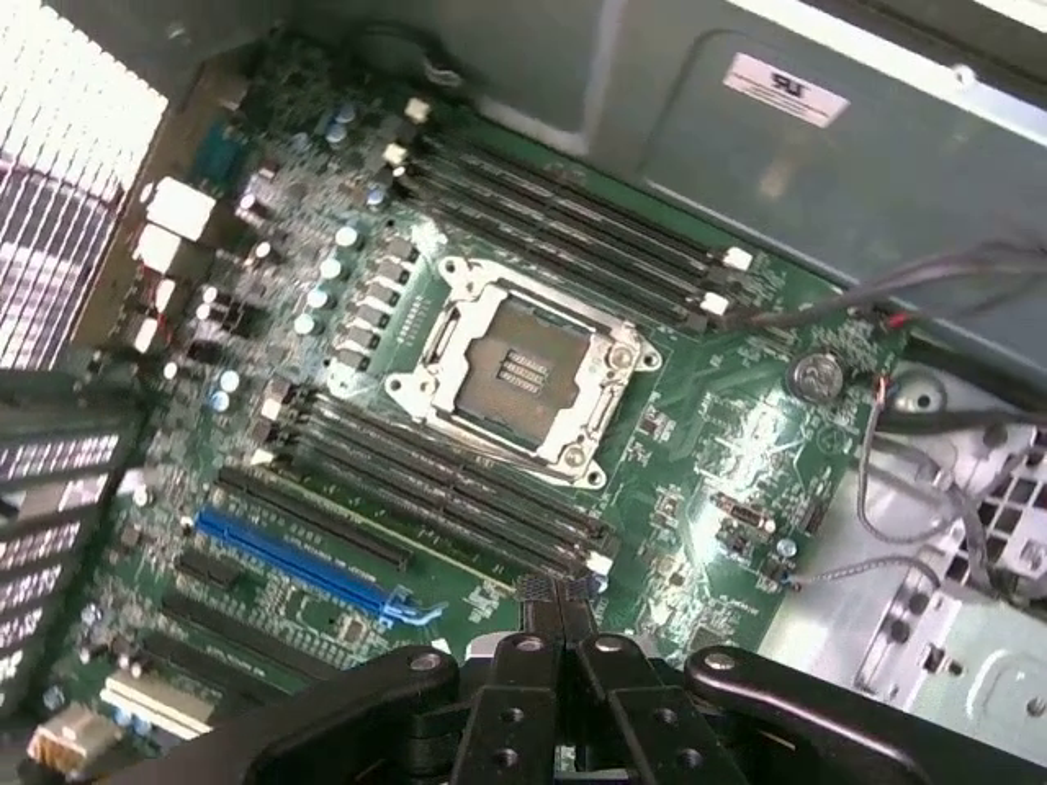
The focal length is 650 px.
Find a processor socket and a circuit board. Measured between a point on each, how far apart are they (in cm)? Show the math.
Processor socket: pixel (525, 368), depth ~ 27.8 cm
Circuit board: pixel (722, 457), depth ~ 27.8 cm
Difference in the image plane ~ 9.3 cm
Depth difference = 27.8 - 27.8 = 0.0 cm
Distance = sqrt(difference in the image plane**2 + depth difference**2) = sqrt(9.3**2 + 0.0**2) = 9.3 cm
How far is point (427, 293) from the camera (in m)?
0.28
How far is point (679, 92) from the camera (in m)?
0.20
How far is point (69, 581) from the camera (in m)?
0.28
